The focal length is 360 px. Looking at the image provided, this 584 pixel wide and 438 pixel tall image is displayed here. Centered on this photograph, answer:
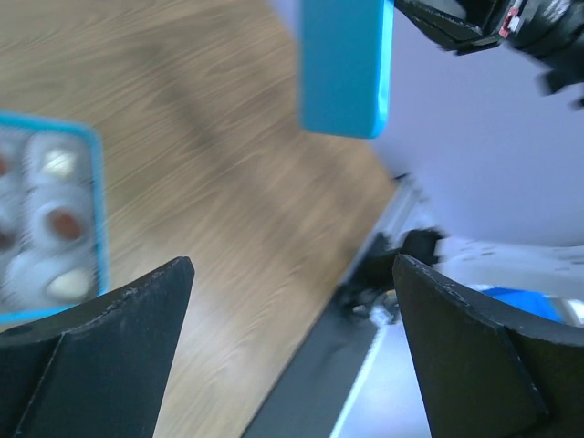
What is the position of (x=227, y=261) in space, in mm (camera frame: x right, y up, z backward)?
(-89, -59, -481)

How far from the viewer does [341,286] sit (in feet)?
1.967

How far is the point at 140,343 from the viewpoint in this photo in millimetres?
103

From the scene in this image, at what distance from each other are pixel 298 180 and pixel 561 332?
548mm

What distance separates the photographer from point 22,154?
346 mm

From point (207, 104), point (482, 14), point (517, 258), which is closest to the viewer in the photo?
point (482, 14)

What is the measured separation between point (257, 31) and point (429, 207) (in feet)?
1.784

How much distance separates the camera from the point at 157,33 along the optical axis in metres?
0.520

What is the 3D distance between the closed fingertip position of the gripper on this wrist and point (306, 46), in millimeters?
235

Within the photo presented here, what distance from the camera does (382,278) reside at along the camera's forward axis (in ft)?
1.967

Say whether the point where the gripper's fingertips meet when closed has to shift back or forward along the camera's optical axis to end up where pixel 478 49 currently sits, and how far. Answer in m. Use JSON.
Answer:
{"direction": "forward", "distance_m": 0.115}

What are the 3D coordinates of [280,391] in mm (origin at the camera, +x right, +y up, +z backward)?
(-17, -231, -471)

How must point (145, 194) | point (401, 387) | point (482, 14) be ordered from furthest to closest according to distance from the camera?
point (401, 387)
point (145, 194)
point (482, 14)

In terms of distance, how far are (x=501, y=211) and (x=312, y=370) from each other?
563 millimetres

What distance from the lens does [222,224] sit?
19.40 inches

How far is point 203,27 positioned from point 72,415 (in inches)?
24.59

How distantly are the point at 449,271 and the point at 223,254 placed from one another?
1.061 feet

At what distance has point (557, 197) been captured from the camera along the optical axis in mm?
708

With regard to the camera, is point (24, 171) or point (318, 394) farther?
point (318, 394)

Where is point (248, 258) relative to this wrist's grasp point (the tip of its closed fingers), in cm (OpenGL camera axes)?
(-6.2, -4.0, -35.4)

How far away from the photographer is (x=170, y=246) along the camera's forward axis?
0.438 metres

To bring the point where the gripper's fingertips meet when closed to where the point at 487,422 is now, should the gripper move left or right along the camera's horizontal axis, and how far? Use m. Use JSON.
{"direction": "right", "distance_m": 0.046}

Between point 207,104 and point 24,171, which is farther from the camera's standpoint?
point 207,104

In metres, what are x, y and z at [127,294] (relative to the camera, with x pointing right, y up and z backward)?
(-0.048, -0.022, -0.102)

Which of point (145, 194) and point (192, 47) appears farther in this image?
point (192, 47)

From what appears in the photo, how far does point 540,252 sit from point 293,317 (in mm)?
352

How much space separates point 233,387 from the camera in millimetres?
436
